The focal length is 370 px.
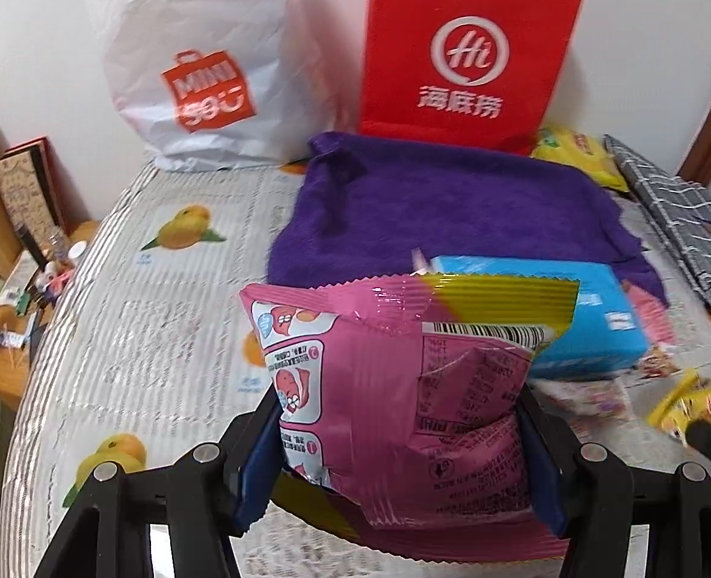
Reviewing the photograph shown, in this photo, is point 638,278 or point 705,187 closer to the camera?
point 638,278

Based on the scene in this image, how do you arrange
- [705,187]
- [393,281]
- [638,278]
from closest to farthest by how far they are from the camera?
1. [393,281]
2. [638,278]
3. [705,187]

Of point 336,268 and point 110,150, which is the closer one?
point 336,268

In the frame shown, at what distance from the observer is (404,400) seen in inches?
3.10

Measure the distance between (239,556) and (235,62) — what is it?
1.296 ft

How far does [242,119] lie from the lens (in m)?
0.35

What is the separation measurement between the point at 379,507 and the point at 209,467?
0.134 feet

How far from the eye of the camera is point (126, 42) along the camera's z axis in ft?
0.83

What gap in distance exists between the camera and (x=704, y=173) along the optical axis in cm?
47.0

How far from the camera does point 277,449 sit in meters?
0.09

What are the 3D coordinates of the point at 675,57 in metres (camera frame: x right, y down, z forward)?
(0.524, -0.400, 0.349)

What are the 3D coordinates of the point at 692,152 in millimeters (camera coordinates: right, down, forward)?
(675, -283, 476)

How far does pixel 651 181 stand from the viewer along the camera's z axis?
0.39 m

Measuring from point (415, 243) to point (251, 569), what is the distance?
0.28m

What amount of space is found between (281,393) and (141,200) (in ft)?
1.25

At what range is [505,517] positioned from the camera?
0.259 feet

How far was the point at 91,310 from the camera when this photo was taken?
0.27 meters

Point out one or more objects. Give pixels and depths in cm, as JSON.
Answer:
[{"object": "blue tissue pack", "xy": [586, 325], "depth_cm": 20.8}, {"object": "fruit-printed tablecloth", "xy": [164, 301], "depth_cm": 27.8}, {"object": "pink snack bag", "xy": [405, 409], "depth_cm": 7.8}]
